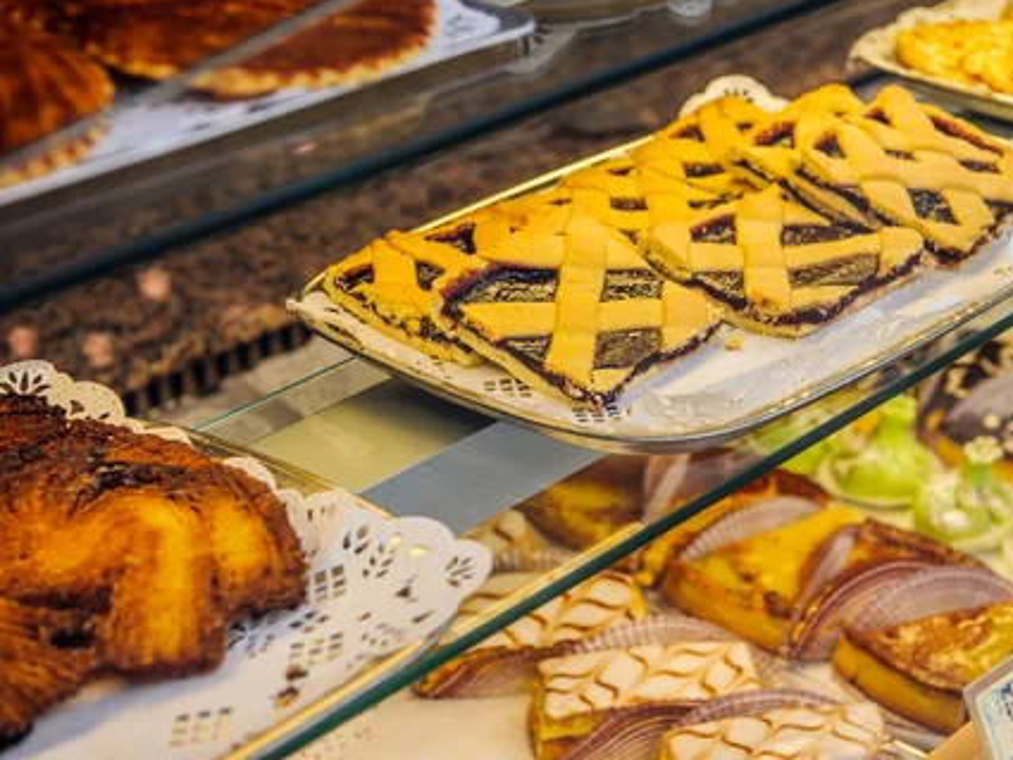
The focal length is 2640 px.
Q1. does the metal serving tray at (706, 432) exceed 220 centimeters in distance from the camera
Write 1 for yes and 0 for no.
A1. 0

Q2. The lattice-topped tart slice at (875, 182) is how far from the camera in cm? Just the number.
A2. 130

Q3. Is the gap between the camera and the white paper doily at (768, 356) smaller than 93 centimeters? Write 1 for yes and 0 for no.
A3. 0

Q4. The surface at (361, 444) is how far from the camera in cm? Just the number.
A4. 114

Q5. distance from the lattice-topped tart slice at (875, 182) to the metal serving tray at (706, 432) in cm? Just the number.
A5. 20

